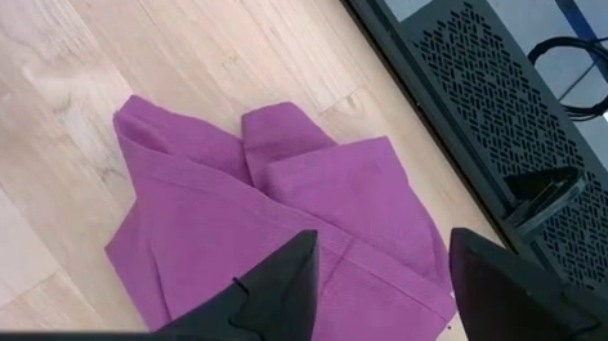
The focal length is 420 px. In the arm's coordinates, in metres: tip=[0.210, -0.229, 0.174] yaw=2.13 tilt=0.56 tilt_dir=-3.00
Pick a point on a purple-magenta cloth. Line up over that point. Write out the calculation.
Purple-magenta cloth: at (278, 224)
Where the gripper would land: (294, 241)
Gap right in the picture ≈ -0.014 m
Gap up in the picture ≈ 0.010 m
Picture right, in the arm's axes = (cos(yaw), sin(yaw)) = (cos(2.13), sin(2.13)) = (-0.531, 0.848)
Picture up, in the arm's axes = (-sin(yaw), cos(yaw)) = (-0.848, -0.531)
Move = gap right × picture right + gap up × picture up = -0.014 × (-0.531, 0.848) + 0.010 × (-0.848, -0.531) = (-0.001, -0.017) m
Goal = tip + move = (0.210, -0.229) + (-0.001, -0.017) = (0.209, -0.246) m
Length of the move = √((-0.001)² + (-0.017)²) = 0.017 m
Lined up before the move (within 0.02 m)? 0.017 < 0.02, so yes
